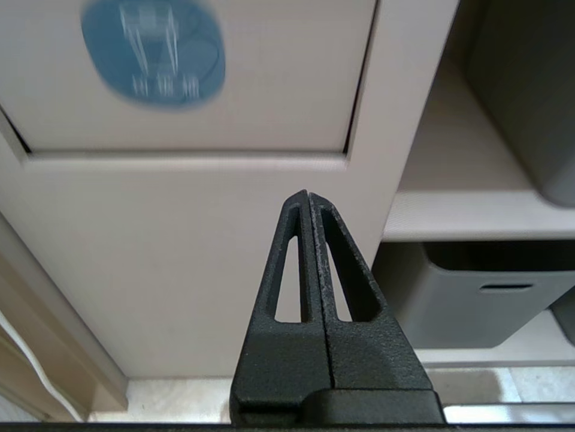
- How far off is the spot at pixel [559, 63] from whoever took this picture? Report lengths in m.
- approx. 0.464 m
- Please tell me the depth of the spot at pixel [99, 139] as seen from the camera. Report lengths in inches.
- approx. 13.7 in
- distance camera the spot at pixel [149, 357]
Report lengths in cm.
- approx. 67.9 cm
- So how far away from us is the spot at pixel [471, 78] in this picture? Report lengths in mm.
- approx. 673 mm
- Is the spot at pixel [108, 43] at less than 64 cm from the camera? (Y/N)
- Y
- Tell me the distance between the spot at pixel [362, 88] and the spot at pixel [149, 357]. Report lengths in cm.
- approx. 59.4 cm
